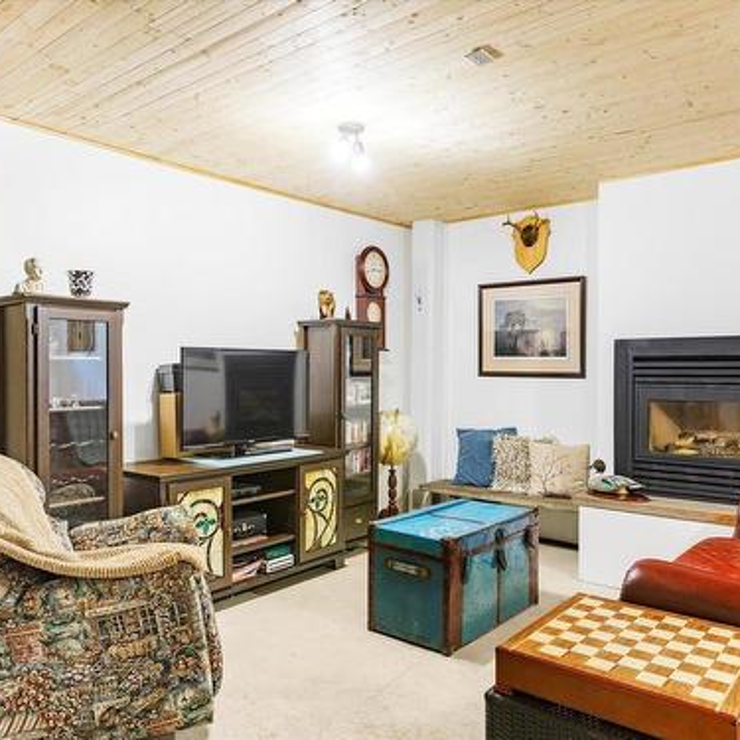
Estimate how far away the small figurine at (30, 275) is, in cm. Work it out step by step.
Edges: (29, 257), (29, 294)
Physical span: about 17.4 cm
Span in pixels = 294 - 257 = 37 px
Focal length: about 690 px
Distance = focal length * physical span / span in pixels = 690 * 17.4 / 37 = 324.5 cm
